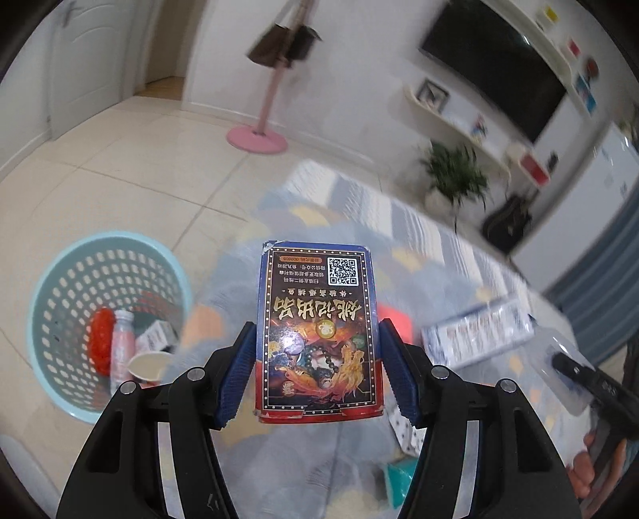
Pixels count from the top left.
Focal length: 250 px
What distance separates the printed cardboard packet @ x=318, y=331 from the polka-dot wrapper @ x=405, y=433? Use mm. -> roughly 179 mm
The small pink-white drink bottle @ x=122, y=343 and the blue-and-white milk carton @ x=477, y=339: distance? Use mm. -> Around 531 mm, point to point.
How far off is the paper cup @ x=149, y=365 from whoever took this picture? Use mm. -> Estimated at 302 mm.
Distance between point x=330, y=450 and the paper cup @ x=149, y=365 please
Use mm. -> They're about 317 mm apart.
